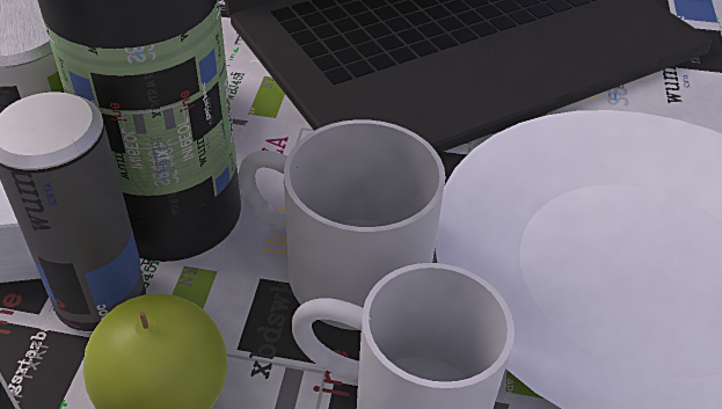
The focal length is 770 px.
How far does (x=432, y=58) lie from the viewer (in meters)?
0.599

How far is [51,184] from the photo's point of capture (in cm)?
34.1

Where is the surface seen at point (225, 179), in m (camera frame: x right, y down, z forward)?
(-0.080, -0.015, 0.451)

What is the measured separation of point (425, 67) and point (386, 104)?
55 mm

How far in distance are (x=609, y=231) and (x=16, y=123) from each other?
1.140 feet

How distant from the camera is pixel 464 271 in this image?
36.6cm

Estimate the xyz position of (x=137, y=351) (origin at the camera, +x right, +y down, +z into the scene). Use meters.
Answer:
(-0.102, 0.067, 0.348)

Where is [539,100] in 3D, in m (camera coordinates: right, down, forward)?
(0.129, -0.075, 0.567)

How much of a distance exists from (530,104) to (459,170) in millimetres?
102

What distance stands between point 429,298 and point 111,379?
15.5 centimetres

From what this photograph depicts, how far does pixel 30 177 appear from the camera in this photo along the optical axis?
0.337 meters

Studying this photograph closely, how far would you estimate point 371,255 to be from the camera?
15.34 inches

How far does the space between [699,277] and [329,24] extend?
1.090 ft

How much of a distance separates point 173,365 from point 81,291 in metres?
0.082

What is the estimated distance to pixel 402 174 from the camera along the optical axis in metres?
0.450

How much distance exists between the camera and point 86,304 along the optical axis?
0.404m

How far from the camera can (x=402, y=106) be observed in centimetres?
55.7

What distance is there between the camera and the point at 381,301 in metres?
0.368
